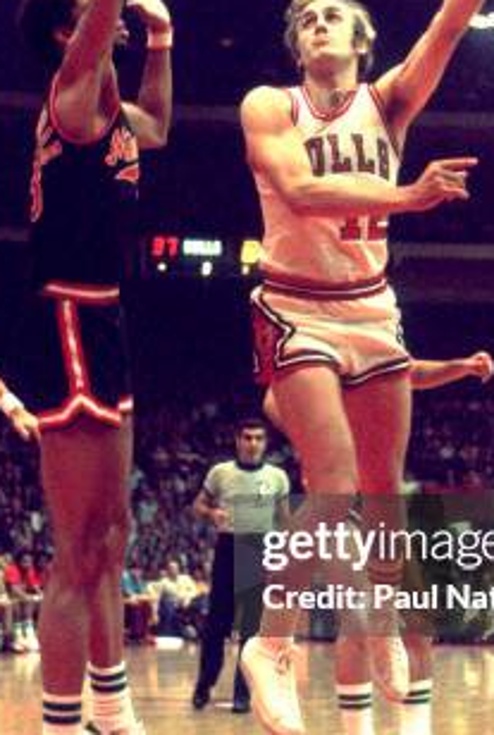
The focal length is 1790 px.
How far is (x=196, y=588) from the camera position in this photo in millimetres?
22816

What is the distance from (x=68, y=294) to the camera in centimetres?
489

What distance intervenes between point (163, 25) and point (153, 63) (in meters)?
0.12

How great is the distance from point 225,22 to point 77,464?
24.0m

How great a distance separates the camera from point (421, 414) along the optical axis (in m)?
33.7

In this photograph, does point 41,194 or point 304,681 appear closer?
point 41,194

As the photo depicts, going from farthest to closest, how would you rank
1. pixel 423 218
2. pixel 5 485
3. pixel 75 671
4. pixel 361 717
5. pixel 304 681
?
pixel 423 218, pixel 5 485, pixel 304 681, pixel 361 717, pixel 75 671

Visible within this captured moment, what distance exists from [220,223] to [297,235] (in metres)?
25.8

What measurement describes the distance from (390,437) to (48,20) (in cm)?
182

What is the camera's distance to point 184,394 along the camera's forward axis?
109 ft

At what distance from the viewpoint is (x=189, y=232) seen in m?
30.8

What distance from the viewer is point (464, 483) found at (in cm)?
3044

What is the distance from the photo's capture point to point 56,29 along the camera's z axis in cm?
509

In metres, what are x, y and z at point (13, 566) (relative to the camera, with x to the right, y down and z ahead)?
(-2.77, 2.36, 21.48)

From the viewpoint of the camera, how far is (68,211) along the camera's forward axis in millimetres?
4899

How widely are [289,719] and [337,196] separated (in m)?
1.58

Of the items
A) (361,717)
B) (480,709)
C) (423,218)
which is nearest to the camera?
(361,717)

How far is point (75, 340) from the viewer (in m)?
4.86

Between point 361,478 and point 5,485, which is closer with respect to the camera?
point 361,478

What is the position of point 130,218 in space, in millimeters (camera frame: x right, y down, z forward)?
(-326, -417, 5016)

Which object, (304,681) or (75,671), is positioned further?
(304,681)

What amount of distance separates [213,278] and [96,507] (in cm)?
2584

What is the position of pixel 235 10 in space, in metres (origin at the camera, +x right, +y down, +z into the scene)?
(-0.18, -5.45, 27.31)
